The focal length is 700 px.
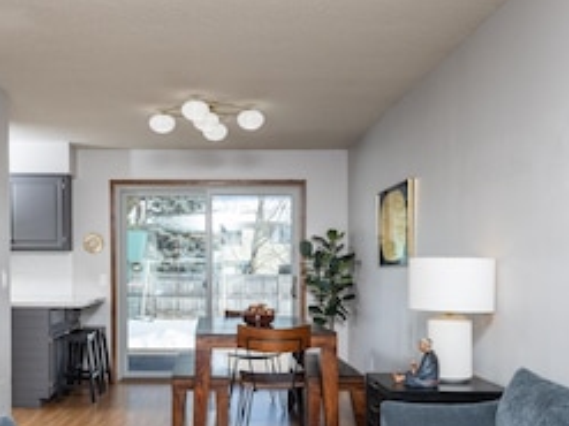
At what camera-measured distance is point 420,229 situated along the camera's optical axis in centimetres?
488

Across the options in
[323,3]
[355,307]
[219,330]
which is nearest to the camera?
[323,3]

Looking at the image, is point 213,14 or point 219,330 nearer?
point 213,14

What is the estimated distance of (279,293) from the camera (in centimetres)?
756

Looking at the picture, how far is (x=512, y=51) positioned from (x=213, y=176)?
14.3 ft

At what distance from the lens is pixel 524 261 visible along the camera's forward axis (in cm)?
333

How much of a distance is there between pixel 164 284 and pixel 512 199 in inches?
187

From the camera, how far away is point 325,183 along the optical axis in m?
7.65

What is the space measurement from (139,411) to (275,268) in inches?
93.7

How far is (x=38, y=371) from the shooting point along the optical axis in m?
5.80

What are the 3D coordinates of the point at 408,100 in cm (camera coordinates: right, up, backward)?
(88, 80, -531)

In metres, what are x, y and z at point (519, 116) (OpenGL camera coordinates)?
(1.07, 0.44, -3.43)

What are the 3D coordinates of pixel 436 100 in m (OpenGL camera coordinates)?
(0.95, 0.70, -4.67)

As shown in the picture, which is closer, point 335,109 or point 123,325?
point 335,109

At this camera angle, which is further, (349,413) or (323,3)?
(349,413)

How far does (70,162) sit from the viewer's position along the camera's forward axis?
273 inches

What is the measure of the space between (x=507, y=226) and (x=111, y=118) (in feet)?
11.8

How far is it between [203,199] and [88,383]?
227cm

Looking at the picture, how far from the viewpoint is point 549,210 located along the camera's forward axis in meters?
3.11

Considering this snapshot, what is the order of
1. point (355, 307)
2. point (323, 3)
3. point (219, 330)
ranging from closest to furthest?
point (323, 3) < point (219, 330) < point (355, 307)

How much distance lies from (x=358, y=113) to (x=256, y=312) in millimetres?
2075

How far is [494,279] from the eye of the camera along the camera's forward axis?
358 cm

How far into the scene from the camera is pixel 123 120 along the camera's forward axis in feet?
19.7
